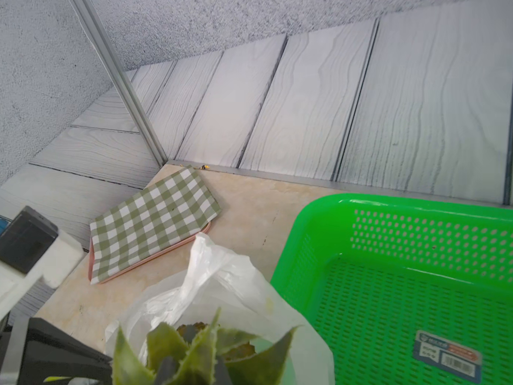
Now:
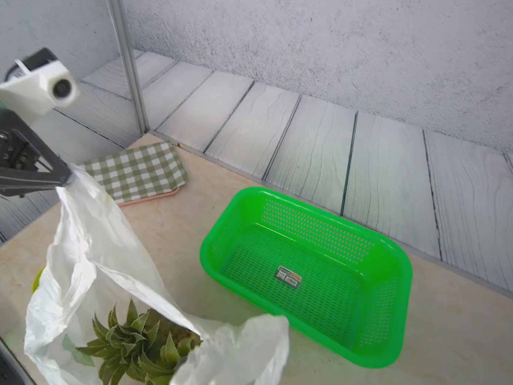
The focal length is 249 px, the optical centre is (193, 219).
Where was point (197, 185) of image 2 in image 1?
[234, 213]
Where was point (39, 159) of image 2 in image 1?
moved
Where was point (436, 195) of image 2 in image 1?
out of view
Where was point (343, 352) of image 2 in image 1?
out of view
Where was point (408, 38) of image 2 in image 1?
out of view
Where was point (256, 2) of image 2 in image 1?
out of view
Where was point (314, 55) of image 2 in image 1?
out of view
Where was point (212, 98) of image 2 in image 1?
[230, 90]
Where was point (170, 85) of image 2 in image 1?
[175, 95]
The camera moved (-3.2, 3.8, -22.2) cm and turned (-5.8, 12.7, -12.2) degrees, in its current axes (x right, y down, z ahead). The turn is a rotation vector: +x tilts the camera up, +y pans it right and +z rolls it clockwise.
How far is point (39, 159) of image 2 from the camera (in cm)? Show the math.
In image 1: it moved, so can't triangulate
Depth by eye ≈ 24.1 cm
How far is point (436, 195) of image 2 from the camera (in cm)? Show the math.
In image 1: out of view, so can't triangulate
Depth by eye ≈ 52.4 cm
